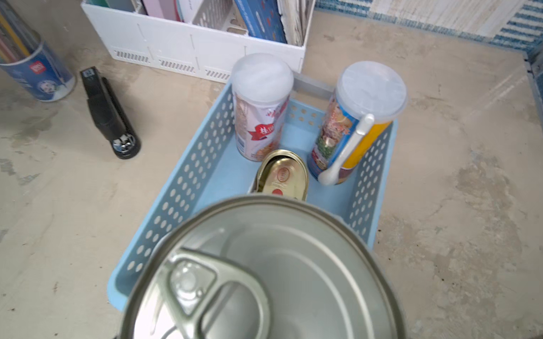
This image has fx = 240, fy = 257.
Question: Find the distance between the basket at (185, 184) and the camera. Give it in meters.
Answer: The basket at (185, 184) sits about 0.277 meters away.

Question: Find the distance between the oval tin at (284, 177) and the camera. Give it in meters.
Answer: The oval tin at (284, 177) sits about 0.305 meters away.

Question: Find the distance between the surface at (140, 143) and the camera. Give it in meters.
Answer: The surface at (140, 143) sits about 0.359 meters away.

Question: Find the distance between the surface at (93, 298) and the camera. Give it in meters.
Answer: The surface at (93, 298) sits about 0.270 meters away.

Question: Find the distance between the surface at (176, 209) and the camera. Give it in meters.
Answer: The surface at (176, 209) sits about 0.273 meters away.

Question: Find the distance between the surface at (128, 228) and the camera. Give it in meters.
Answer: The surface at (128, 228) sits about 0.306 meters away.

